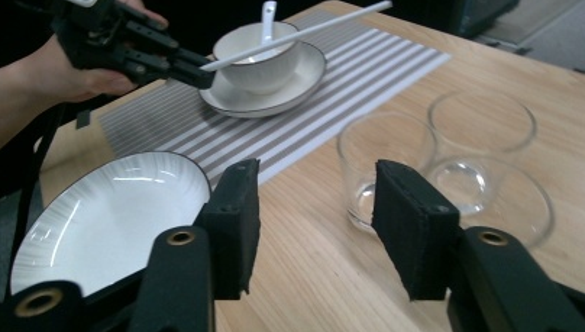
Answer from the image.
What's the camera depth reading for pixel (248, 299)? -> ~25.7 centimeters.
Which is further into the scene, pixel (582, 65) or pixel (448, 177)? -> Pixel (582, 65).
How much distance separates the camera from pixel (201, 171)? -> ~30.4 centimeters.
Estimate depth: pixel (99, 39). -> ~27.2 centimeters.
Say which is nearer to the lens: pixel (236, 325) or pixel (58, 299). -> Pixel (58, 299).
